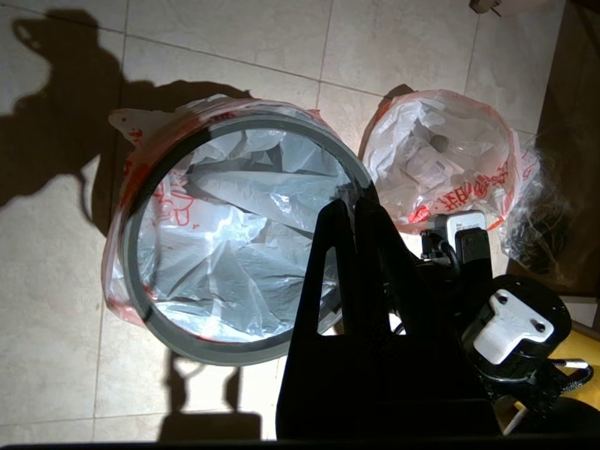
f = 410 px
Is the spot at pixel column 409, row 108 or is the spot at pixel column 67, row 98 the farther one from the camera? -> In this photo, of the spot at pixel column 409, row 108 and the spot at pixel column 67, row 98, the more distant one is the spot at pixel column 409, row 108.
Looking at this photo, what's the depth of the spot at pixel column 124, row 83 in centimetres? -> The range from the camera to the spot at pixel column 124, row 83 is 62.1 centimeters.
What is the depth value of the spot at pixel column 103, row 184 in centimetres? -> Seen from the camera, the spot at pixel column 103, row 184 lies at a depth of 63.1 centimeters.
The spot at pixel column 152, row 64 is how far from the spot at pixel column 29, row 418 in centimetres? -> The distance separating the spot at pixel column 29, row 418 and the spot at pixel column 152, row 64 is roughly 58.7 centimeters.
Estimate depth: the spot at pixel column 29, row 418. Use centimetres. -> The camera is separated from the spot at pixel column 29, row 418 by 64.4 centimeters.
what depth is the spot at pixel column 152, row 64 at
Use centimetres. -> Along the camera's viewing axis, the spot at pixel column 152, row 64 is 62.9 centimeters out.
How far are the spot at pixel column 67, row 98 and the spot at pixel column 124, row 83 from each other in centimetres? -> The real-world distance between the spot at pixel column 67, row 98 and the spot at pixel column 124, row 83 is approximately 8.2 centimeters.
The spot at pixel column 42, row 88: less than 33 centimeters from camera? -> no
